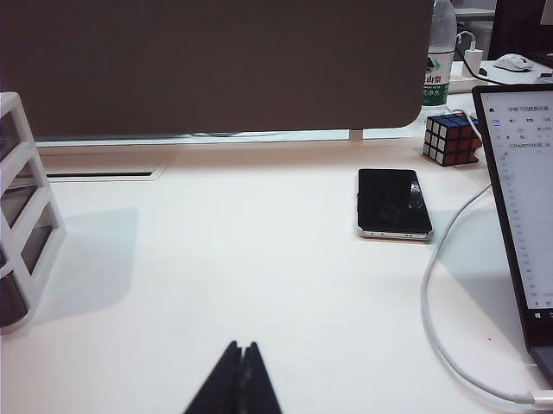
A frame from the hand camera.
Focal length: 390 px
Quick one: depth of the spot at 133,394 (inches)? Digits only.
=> 10.1
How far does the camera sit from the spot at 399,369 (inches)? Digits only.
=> 10.4
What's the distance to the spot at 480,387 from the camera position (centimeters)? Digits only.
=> 24.9
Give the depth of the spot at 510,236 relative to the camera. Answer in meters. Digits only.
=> 0.290
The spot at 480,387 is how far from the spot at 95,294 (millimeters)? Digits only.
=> 306
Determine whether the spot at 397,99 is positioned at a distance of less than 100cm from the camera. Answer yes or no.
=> Yes.
